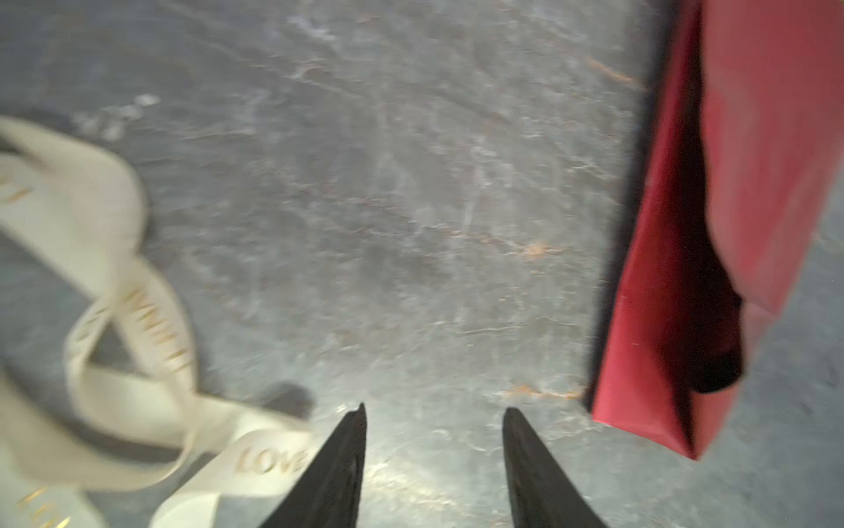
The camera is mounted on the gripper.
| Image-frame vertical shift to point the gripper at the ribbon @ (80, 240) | Up. |
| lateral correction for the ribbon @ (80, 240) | Left. |
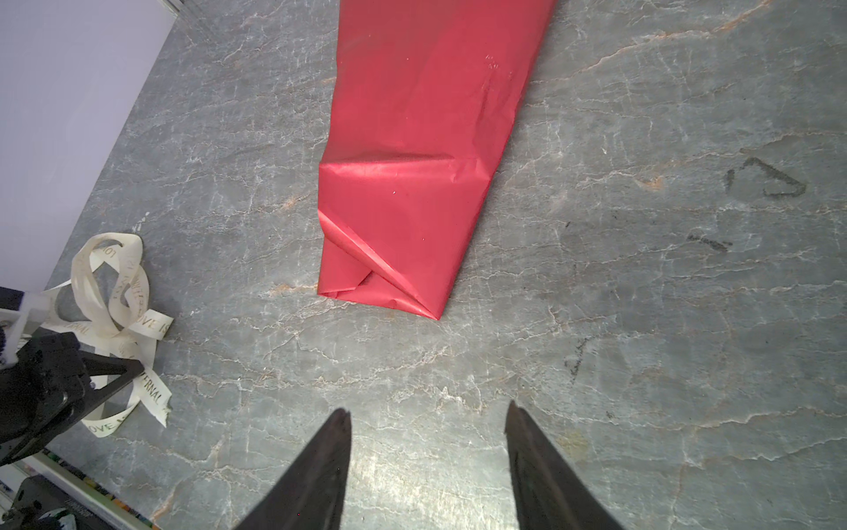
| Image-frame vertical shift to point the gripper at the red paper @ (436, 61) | Up. |
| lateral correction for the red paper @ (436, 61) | Right. |
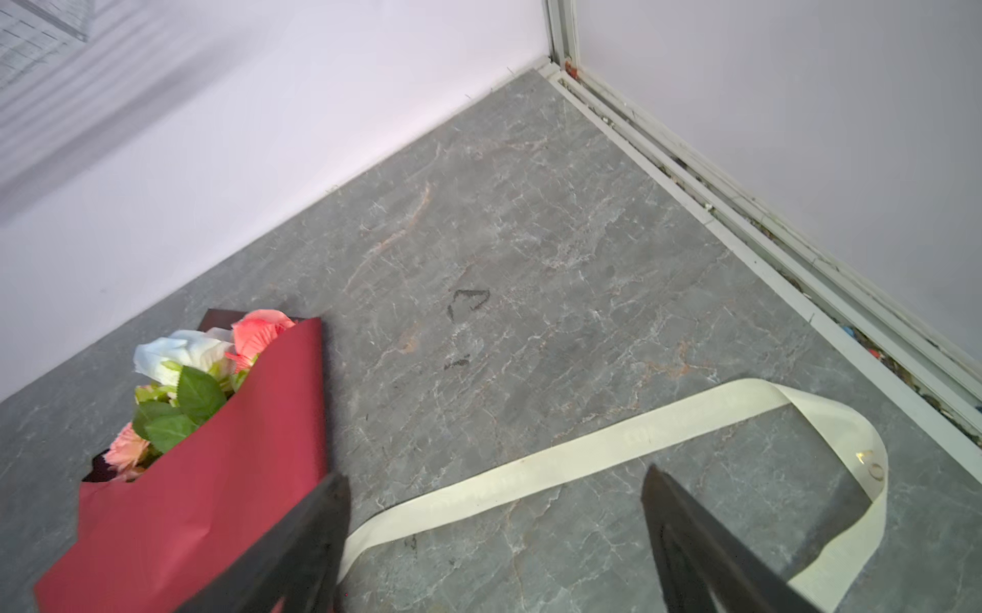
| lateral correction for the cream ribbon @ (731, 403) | Right. |
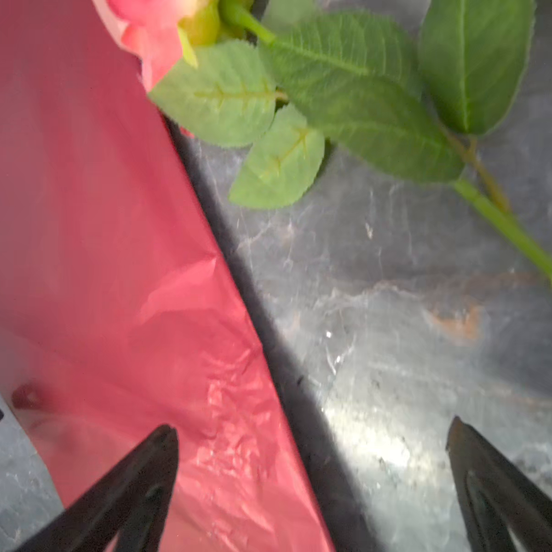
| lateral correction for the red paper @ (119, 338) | Left. |
